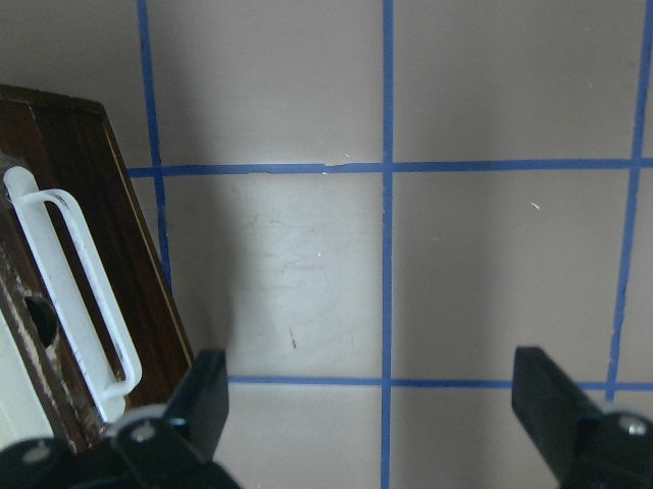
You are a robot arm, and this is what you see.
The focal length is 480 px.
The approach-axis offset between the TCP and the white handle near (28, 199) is 179 millimetres.
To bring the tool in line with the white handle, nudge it left.
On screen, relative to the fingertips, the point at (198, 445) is lower.
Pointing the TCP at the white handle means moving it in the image up.
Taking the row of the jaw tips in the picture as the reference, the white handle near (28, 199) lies above it.
